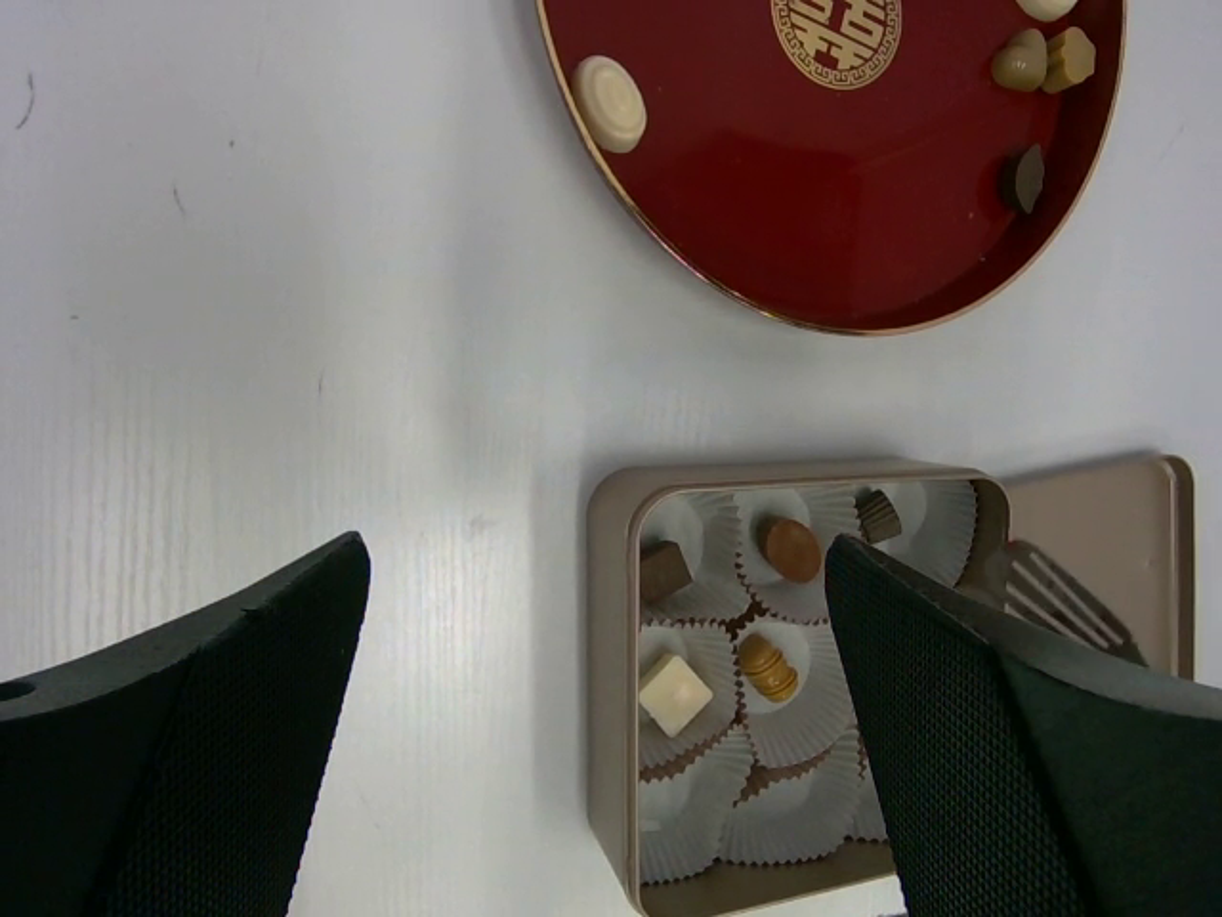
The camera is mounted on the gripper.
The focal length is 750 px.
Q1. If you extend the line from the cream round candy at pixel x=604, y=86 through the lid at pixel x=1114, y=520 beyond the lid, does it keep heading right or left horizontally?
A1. Right.

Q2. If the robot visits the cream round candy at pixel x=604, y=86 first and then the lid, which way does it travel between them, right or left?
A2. Right.

